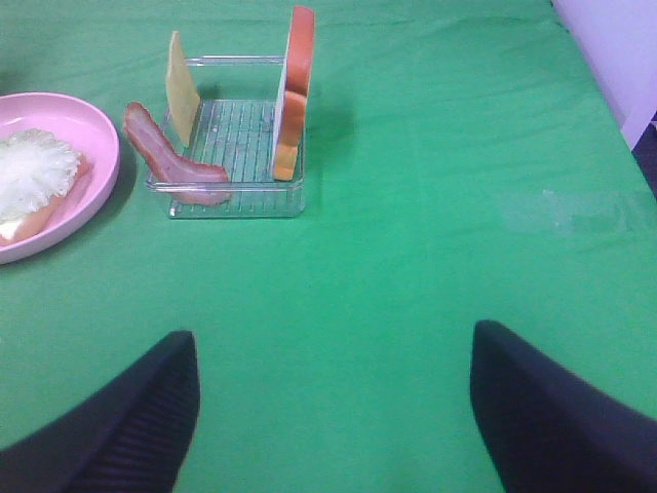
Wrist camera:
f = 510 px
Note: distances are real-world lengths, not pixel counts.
**What is the direct line distance between the spot at pixel x=509, y=357 and the spot at pixel x=136, y=335?**
0.347 m

**Can you tell how far the spot at pixel x=175, y=166 is from the camera?**
0.449 m

**Which sits further from the lens, the spot at pixel x=436, y=167 or the spot at pixel x=509, y=357?**
the spot at pixel x=436, y=167

**If I drew a straight line from the spot at pixel x=436, y=167 to the spot at pixel x=265, y=217, how long would it be?**
0.176 m

**distance the spot at pixel x=620, y=48 and the spot at pixel x=362, y=300**
0.431 m

**Quick one: depth of the spot at pixel x=620, y=48?**
0.580 m

**In this image, is the spot at pixel x=265, y=217 over 0.2 m away from the camera?**
yes

